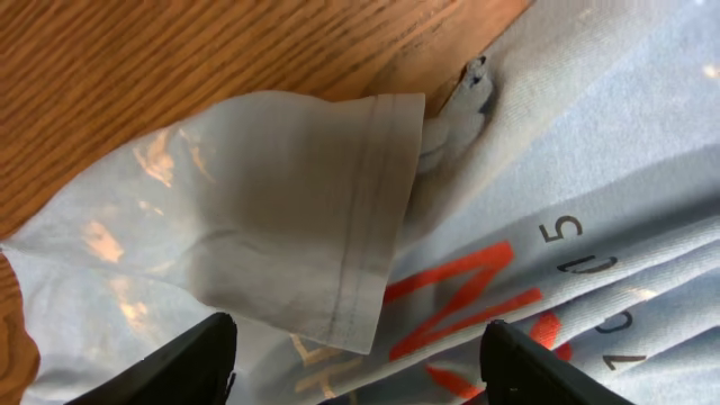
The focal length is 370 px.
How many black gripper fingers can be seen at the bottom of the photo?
Two

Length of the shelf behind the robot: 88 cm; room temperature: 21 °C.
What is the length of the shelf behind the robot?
The shelf behind the robot is 88 cm long.

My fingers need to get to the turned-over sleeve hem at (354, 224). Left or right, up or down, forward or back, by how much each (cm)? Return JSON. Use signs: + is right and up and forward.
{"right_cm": -0.2, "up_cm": 1.0, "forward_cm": 4.1}

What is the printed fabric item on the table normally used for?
Wearing as clothing

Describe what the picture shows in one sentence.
A crumpled grey-blue garment with red letters and dark numbers printed on it lies on a wooden surface, with two black gripper fingers at the bottom edge.

